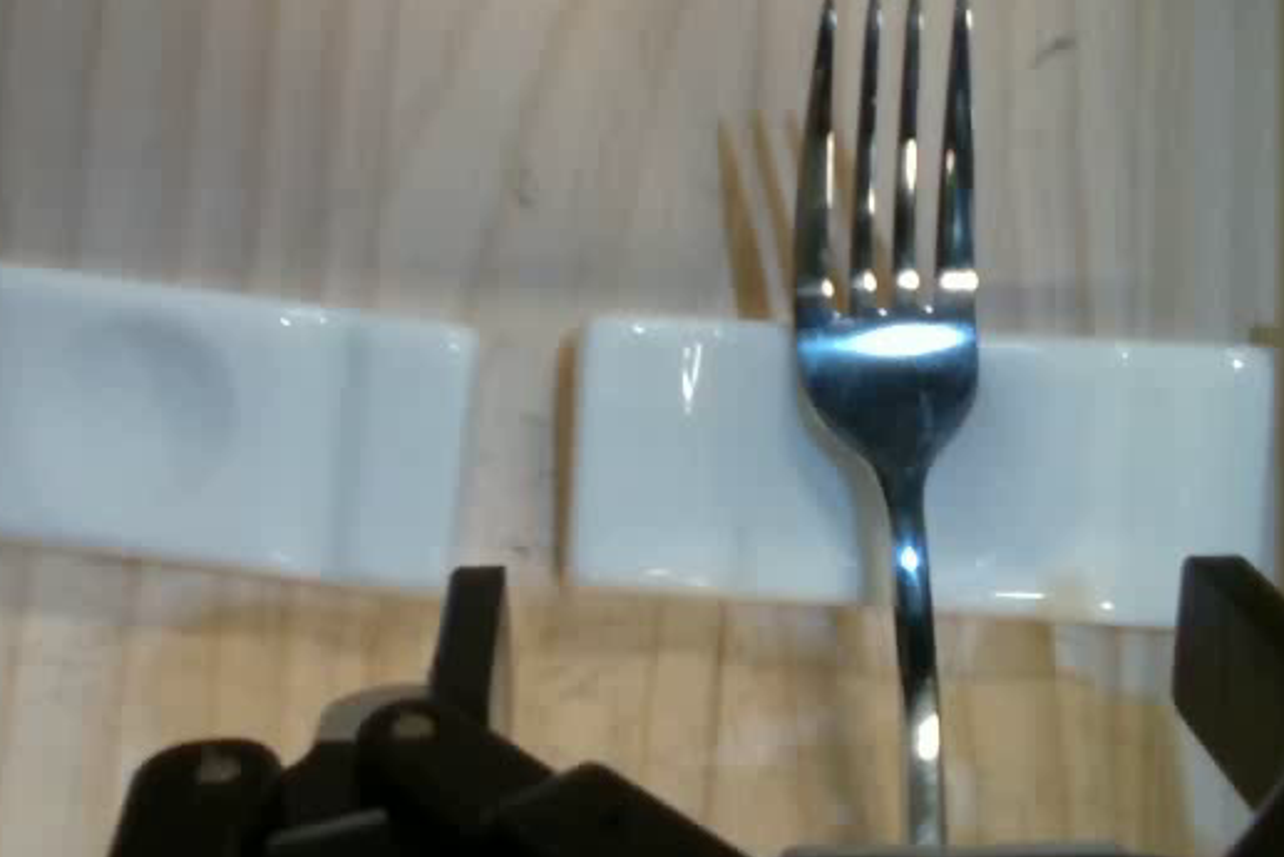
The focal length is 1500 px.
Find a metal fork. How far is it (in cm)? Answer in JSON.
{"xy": [887, 366], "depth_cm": 21.9}
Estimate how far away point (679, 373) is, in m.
0.228
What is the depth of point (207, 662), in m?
0.244
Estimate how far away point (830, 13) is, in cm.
24.6
